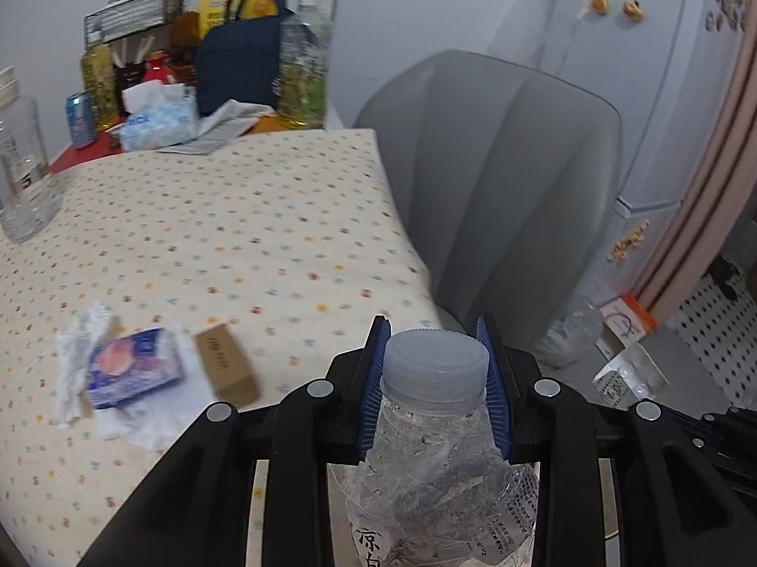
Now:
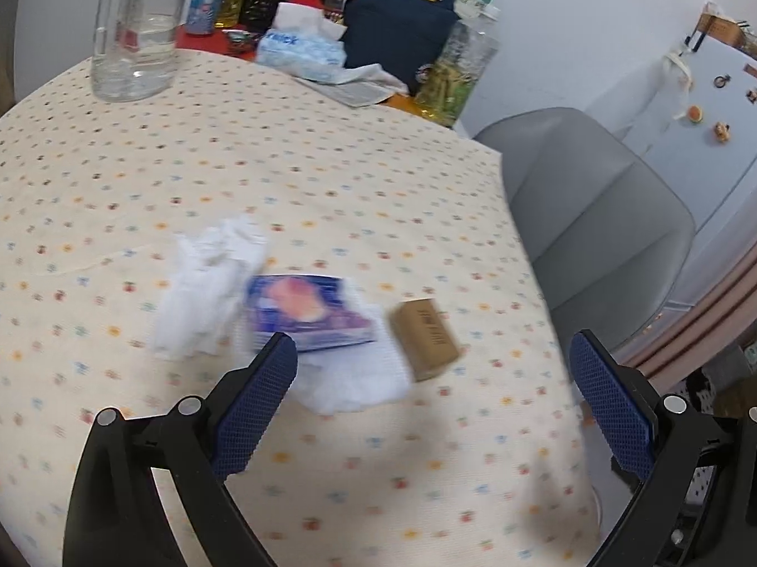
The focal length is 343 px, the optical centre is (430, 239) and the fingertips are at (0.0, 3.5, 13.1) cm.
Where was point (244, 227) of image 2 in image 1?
[97, 309]
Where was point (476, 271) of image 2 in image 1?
[317, 270]
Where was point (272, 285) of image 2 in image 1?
[103, 351]
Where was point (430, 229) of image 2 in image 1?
[269, 244]
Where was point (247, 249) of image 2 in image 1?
[100, 326]
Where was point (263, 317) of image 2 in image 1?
[93, 378]
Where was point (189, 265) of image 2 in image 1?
[60, 354]
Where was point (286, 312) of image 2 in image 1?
[103, 370]
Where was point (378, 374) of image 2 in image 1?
[190, 407]
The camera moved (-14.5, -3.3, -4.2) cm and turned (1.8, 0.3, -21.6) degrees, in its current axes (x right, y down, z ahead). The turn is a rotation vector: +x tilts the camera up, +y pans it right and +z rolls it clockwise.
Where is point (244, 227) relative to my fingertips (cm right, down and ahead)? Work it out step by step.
Match in image 1: (97, 309)
Lens distortion: too large to triangulate
Estimated depth ≈ 21.4 cm
Right of the camera ≈ -13.0 cm
Down from the camera ≈ -0.8 cm
Offset = (right, down, depth) − fingertips = (-13.0, -0.8, 21.4) − (0.0, 3.5, 13.1) = (-13.0, -4.3, 8.3) cm
If I closed now, would that point be between the fingertips? no
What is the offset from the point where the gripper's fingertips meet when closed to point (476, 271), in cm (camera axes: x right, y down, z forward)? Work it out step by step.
Match in image 1: (317, 270)
Lens distortion: small
Corrected for the turn = (317, 270) rotated by (-1.8, -0.3, 21.6) degrees = (309, 236)
Parallax in x = 309 − 476 = -167 px
Pixels from centre = 309 − 430 = -121 px
Depth = (focal length × move right − pixels from centre × move ahead) / parallax = (343 × (-14.5) − (-121) × (-4.2)) / (-167) = (-4973.5 − 508.2) / (-167) = -5481.7 / (-167) = 32.8 cm
Right of the camera = (x − centre x) × depth / focal length = (476 − 430) × 32.8 / 343 = 4.4 cm
Down from the camera = (y − centre y) × depth / focal length = (271 − 239) × 32.8 / 343 = 3.1 cm
Offset = (right, down, depth) − fingertips = (4.4, 3.1, 32.8) − (0.0, 3.5, 13.1) = (4.4, -0.4, 19.7) cm
If I closed now, would that point be between the fingertips? no
